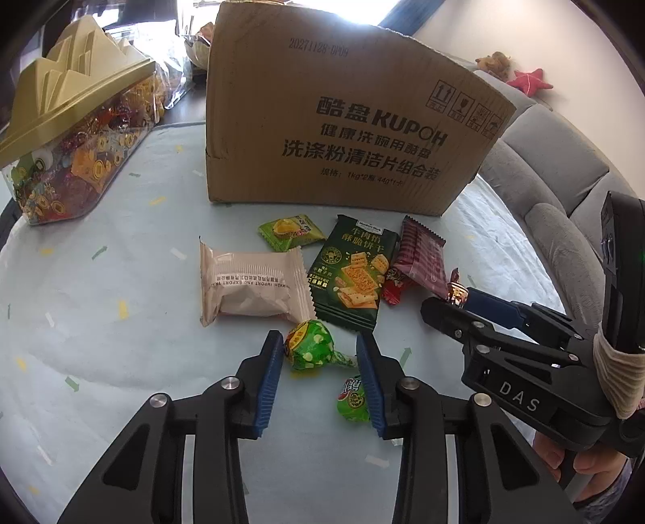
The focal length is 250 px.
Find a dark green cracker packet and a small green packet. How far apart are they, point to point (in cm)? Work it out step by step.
Dark green cracker packet: at (348, 271), depth ≈ 15.5 cm
Small green packet: at (283, 233), depth ≈ 16.2 cm
Gap across the image ≈ 4.9 cm
Depth gap = 16.2 − 15.5 = 0.7 cm
Distance = √(gap across the image² + depth gap²) = √(4.9² + 0.7²) = 4.9 cm
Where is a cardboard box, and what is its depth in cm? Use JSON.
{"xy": [323, 108], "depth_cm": 12.7}
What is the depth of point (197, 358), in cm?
11.5
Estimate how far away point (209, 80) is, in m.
0.097
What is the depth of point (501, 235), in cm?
27.3
